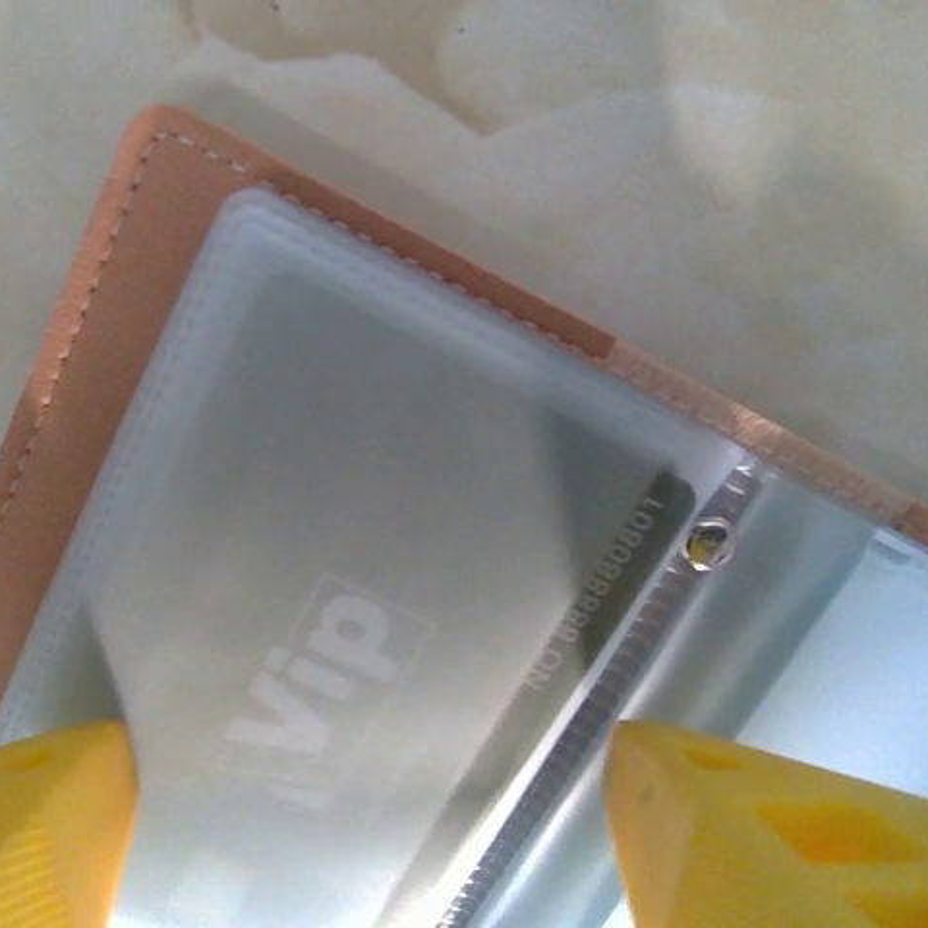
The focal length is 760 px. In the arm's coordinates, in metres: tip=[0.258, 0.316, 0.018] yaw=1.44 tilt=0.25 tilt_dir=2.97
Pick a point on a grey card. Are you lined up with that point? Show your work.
Grey card: pixel (327, 638)
Where the gripper would land: (370, 755)
Error right in the picture ≈ -0.005 m
Error up in the picture ≈ 0.015 m
Picture right, in the arm's axes = (cos(yaw), sin(yaw)) = (cos(1.44), sin(1.44)) = (0.130, 0.991)
Picture up, in the arm's axes = (-sin(yaw), cos(yaw)) = (-0.991, 0.130)
Move = error right × picture right + error up × picture up = -0.005 × (0.130, 0.991) + 0.015 × (-0.991, 0.130) = (-0.016, -0.003) m
Goal = tip + move = (0.258, 0.316) + (-0.016, -0.003) = (0.242, 0.313) m
Length of the move = √((-0.016)² + (-0.003)²) = 0.016 m
Lined up (within 0.02 m)? 0.016 < 0.02, so yes
